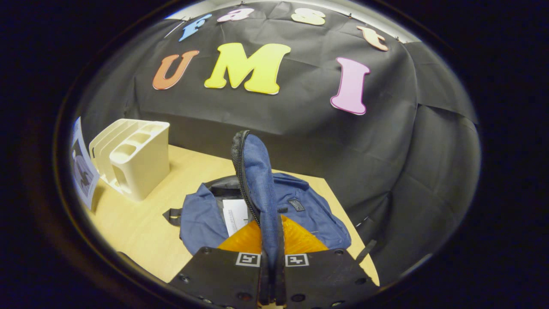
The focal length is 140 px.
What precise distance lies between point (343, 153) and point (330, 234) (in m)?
0.436

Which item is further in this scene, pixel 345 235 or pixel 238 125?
pixel 238 125

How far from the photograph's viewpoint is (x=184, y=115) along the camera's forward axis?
1.864ft

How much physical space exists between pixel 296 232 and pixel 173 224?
29.0 cm

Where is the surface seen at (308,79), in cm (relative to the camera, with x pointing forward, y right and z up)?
(45.6, 14.6, 40.7)

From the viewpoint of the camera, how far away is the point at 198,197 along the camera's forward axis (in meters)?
0.314

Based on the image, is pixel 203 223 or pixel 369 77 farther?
pixel 369 77

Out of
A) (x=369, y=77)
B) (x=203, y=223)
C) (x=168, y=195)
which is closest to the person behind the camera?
(x=203, y=223)

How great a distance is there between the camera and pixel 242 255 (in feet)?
0.226

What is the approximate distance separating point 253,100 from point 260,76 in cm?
13.3

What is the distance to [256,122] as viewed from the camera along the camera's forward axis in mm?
558

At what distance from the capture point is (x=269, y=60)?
0.440 metres

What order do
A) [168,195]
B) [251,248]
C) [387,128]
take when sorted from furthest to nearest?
[387,128] → [168,195] → [251,248]

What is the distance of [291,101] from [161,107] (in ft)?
2.326

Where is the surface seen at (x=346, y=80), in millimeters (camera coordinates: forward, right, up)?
(416, 309, 410)

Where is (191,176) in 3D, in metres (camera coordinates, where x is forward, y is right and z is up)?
(0.436, -0.283, -0.035)

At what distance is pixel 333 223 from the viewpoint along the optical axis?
0.298 m

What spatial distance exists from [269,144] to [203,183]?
13.45 inches

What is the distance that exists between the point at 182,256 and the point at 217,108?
2.058 ft

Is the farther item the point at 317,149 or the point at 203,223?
the point at 317,149

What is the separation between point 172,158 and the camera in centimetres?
51.1

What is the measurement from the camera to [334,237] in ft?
0.851

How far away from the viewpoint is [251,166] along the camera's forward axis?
0.141 meters
